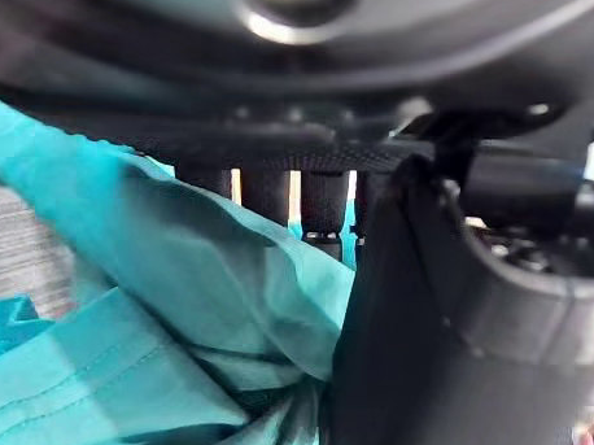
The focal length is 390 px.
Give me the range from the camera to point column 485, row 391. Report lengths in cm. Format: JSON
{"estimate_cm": 4.6}
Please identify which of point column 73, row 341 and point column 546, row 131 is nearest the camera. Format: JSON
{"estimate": "point column 546, row 131"}
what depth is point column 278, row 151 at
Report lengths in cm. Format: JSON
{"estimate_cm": 7.1}
